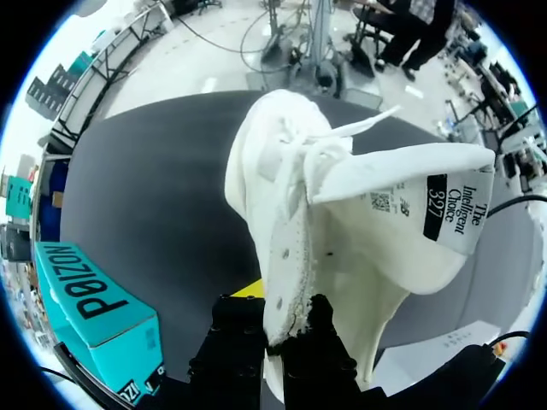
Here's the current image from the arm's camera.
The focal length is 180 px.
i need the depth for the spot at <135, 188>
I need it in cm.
25.3 cm.
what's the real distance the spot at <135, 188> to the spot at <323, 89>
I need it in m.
Around 1.071 m.
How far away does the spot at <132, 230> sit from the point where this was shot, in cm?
That's 24.4 cm.
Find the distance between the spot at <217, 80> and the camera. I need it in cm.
That's 117.7 cm.
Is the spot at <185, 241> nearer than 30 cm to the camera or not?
yes
